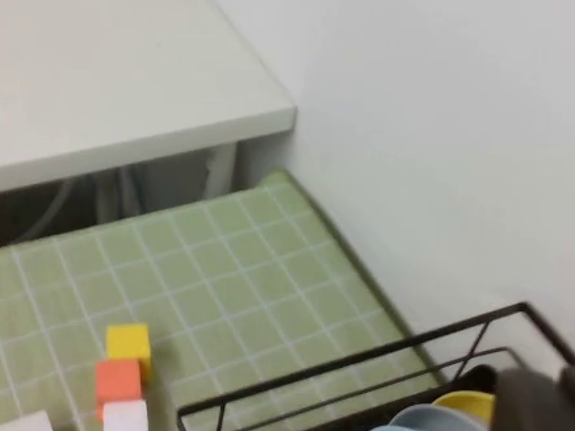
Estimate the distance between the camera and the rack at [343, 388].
The distance from the camera to the rack at [343, 388] comes out to 66.4 centimeters.
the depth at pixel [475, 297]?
Pixel [475, 297] lies at roughly 67.0 centimeters from the camera.
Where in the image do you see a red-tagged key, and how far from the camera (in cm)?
There isn't a red-tagged key in this view.
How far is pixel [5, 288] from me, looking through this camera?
Relative to the camera, pixel [5, 288] sits at a depth of 67.0 centimeters.
